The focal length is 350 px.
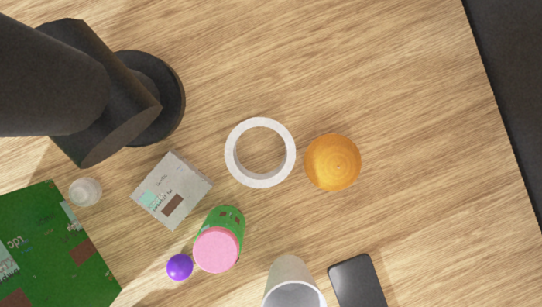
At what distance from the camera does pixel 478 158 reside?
1.812 feet

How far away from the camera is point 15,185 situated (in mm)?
549

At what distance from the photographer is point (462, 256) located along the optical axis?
57.2 centimetres

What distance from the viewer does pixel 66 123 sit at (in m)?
0.286

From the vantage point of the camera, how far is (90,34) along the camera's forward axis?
0.359 metres

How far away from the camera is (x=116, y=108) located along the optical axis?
0.336 metres

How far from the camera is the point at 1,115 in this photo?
20.5cm

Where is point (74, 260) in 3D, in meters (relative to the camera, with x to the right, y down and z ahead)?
(-0.270, 0.148, 0.505)

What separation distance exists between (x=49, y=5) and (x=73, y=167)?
0.233 meters

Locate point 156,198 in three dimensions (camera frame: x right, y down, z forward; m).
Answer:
(-0.167, 0.065, 0.526)

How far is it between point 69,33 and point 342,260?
0.475 meters

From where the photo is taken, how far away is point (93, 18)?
0.520 metres

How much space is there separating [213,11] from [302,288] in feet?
1.453

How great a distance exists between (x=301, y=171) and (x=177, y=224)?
0.660 ft

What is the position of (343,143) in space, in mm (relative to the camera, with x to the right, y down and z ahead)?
(100, -13, 481)

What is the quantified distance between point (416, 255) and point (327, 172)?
0.769 ft

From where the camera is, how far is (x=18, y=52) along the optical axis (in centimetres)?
20.3
